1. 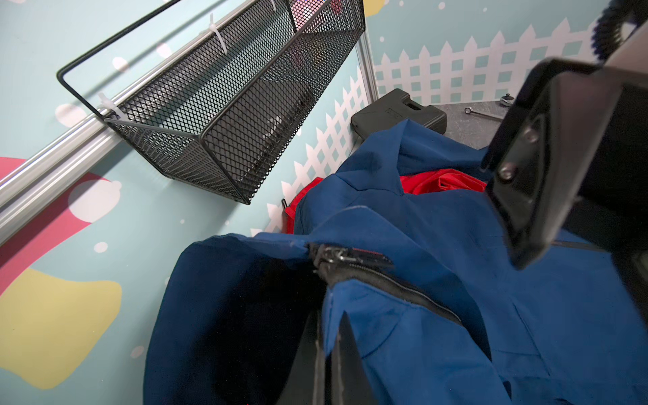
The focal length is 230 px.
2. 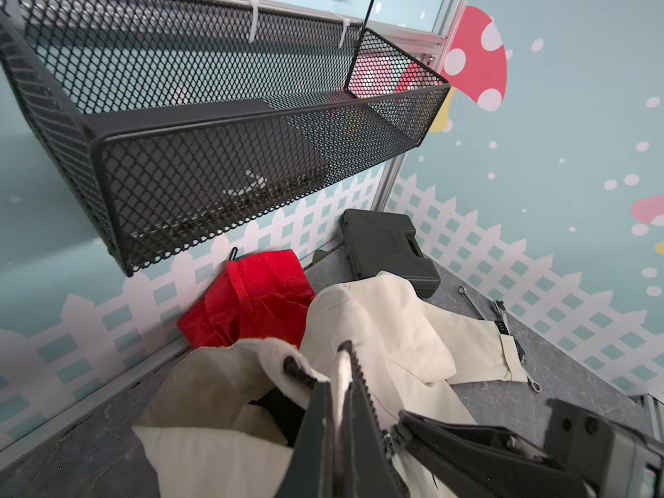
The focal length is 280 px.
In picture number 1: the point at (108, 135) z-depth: 24cm
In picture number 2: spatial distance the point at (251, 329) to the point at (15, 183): 29cm
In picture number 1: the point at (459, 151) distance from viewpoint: 45cm
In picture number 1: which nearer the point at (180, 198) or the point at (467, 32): the point at (180, 198)
